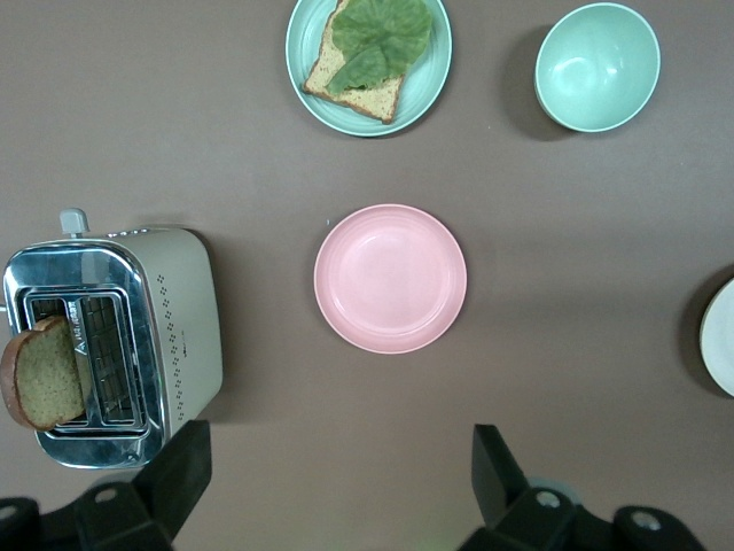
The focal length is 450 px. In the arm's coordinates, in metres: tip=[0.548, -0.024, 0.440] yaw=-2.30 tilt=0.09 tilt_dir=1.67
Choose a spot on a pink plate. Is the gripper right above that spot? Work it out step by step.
Pink plate: pixel (391, 269)
Where the gripper would land: (382, 276)
Gap right in the picture ≈ 0.013 m
Gap up in the picture ≈ 0.010 m
Picture right, in the arm's axes = (cos(yaw), sin(yaw)) = (cos(-2.30), sin(-2.30)) = (-0.666, -0.746)
Picture up, in the arm's axes = (-sin(yaw), cos(yaw)) = (0.746, -0.666)
Move = gap right * picture right + gap up * picture up = 0.013 * (-0.666, -0.746) + 0.010 * (0.746, -0.666) = (-0.001, -0.016) m
Target = tip + move = (0.548, -0.024) + (-0.001, -0.016) = (0.547, -0.040) m
Length of the move = sqrt((-0.001)^2 + (-0.016)^2) = 0.016 m
Lined up (within 0.02 m)? 0.016 < 0.02, so yes
